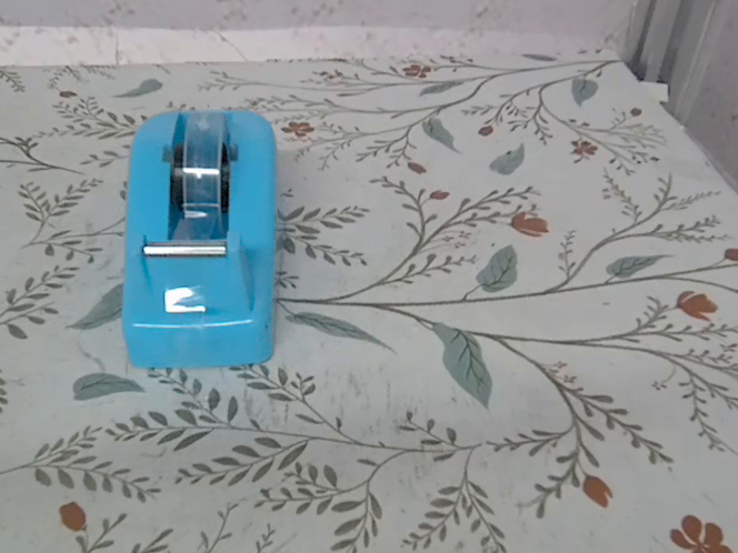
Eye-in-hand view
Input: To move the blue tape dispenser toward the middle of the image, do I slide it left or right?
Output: Right
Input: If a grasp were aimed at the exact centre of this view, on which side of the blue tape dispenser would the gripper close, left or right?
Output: Right
